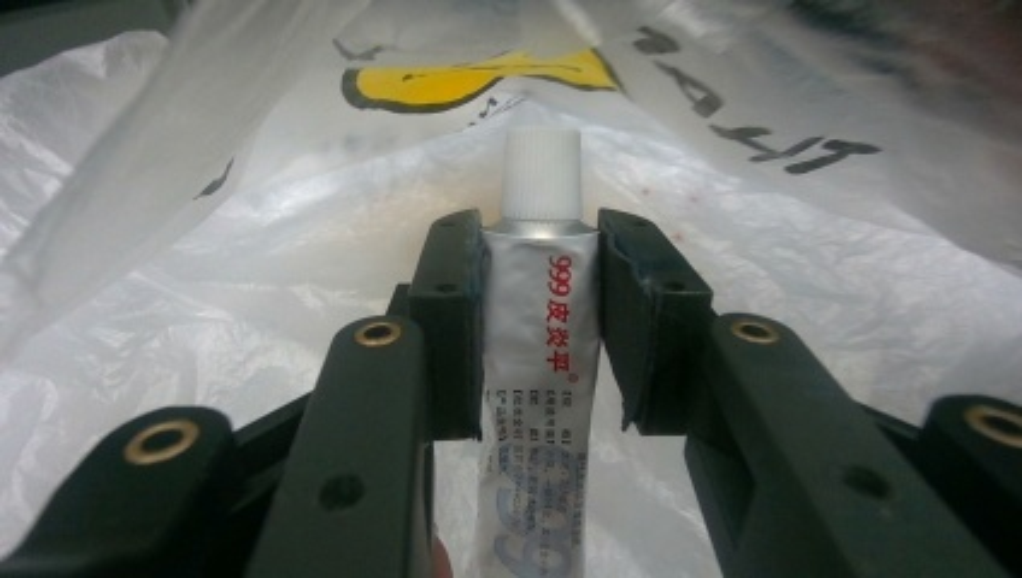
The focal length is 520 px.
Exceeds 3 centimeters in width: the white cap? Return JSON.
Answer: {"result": false}
